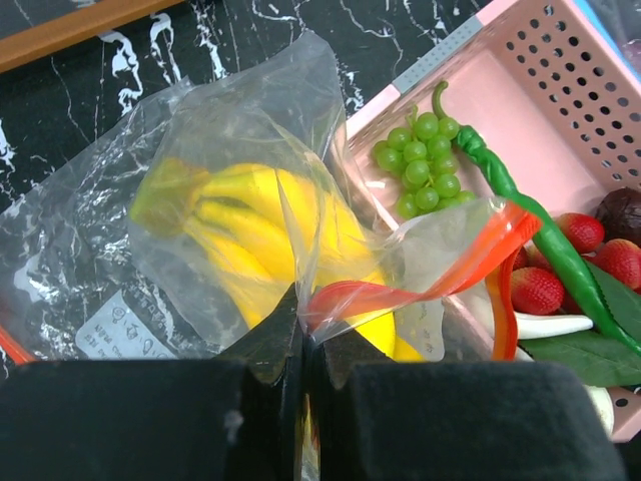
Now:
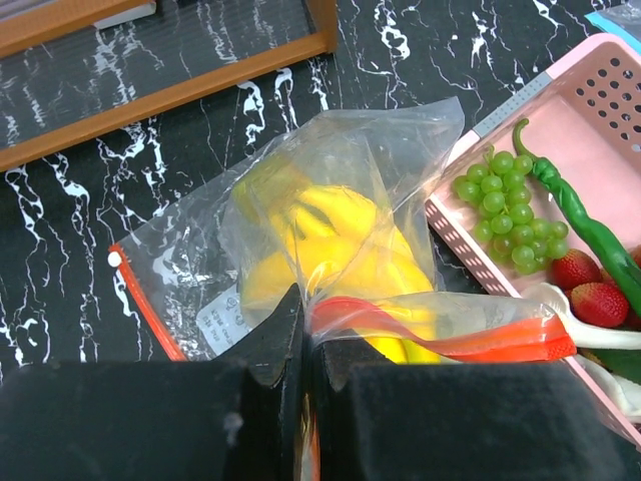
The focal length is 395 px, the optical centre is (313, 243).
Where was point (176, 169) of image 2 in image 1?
[30, 153]
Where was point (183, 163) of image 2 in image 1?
[38, 144]
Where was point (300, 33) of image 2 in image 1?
out of view
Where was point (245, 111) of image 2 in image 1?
[115, 72]
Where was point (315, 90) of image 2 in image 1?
[203, 42]
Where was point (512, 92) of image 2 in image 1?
[433, 40]
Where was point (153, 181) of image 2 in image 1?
[0, 171]
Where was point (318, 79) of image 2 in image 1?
[206, 28]
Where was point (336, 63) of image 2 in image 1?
[226, 7]
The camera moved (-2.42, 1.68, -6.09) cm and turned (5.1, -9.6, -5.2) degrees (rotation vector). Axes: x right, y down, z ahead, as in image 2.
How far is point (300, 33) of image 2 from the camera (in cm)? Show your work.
Same point in image 1: out of view, so can't triangulate
Estimated depth ~ 43.5 cm
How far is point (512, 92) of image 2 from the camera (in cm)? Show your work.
Same point in image 1: (433, 40)
Lens distortion: small
Corrected for the turn = (433, 40) rotated by (-5.1, 9.6, 5.2) degrees = (521, 85)
Shift in x = 521 - 512 = 9 px, too small to triangulate
Estimated depth ~ 40.7 cm
